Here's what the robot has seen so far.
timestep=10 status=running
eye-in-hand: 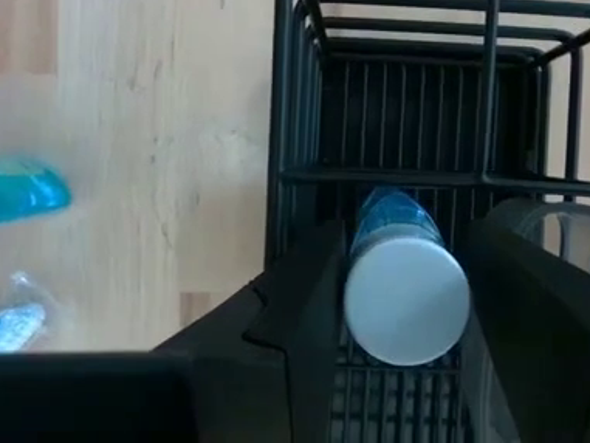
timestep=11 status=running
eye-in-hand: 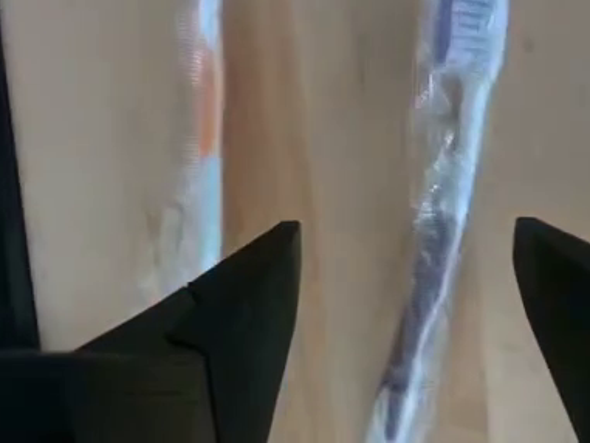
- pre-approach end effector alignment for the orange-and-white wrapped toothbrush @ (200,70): 0.059 m to the left / 0.029 m up
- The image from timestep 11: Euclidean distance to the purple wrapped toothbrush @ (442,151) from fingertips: 0.034 m
